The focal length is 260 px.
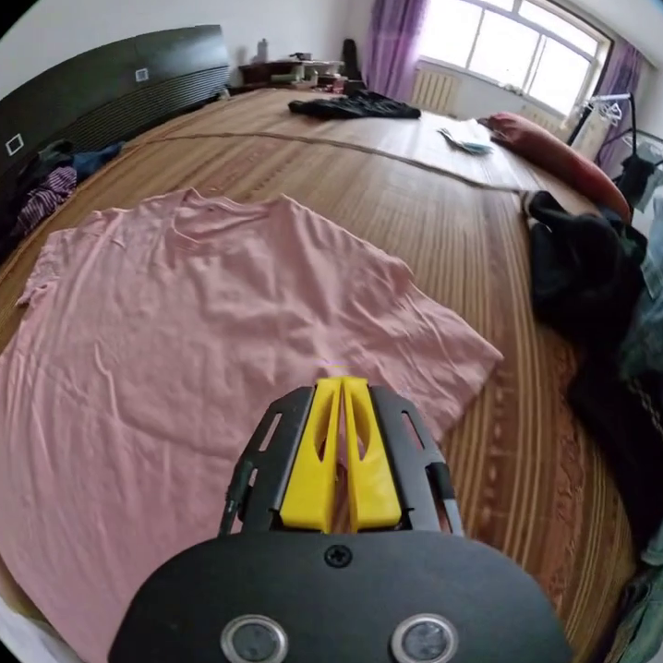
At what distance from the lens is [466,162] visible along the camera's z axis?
0.735 m

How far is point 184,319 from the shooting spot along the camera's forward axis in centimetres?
35.7

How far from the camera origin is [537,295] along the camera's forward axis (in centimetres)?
36.4

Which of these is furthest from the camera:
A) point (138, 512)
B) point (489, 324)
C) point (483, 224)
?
point (483, 224)

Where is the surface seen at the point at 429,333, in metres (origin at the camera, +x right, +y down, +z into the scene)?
(0.138, 0.002, 0.348)

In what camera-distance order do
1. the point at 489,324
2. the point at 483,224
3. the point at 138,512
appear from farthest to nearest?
the point at 483,224, the point at 489,324, the point at 138,512

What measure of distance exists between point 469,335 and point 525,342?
0.343ft

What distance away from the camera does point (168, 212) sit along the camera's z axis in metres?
0.503

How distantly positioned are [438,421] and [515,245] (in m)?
0.459

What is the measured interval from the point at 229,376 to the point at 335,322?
6.23 inches

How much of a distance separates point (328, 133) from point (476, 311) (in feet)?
2.757

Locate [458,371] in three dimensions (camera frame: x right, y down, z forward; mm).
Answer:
(167, 51, 314)

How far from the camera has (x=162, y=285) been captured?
1.285ft

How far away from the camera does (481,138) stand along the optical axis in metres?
0.976

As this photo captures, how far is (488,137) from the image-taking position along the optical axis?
1.042 metres

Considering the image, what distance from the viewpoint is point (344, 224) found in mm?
468

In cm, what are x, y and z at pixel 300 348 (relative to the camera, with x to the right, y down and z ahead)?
(-4.0, 2.2, 33.2)

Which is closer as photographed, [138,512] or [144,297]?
[138,512]

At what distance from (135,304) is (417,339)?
0.456 m

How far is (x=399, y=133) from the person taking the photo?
33.81 inches

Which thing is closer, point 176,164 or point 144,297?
point 144,297

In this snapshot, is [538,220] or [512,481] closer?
[512,481]

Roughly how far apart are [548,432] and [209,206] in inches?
29.15
